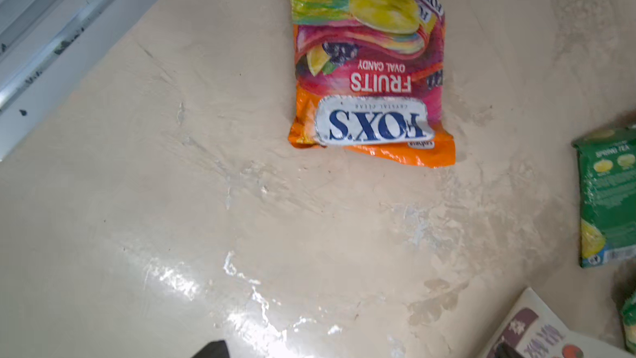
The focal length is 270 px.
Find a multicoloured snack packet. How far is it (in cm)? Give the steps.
Position in the image: (367, 14)
Endpoints: (295, 66), (442, 66)
Size in pixels = 442 − 295 = 147 px
Physical size ≈ 11.5 cm
Distance from the camera = focal length × physical size ÷ size in pixels = 270 × 11.5 ÷ 147 = 21.1 cm
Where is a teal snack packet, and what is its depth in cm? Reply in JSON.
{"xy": [635, 161], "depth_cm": 28.9}
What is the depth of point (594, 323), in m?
0.355
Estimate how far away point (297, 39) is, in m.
0.191
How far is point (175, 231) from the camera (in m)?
0.205
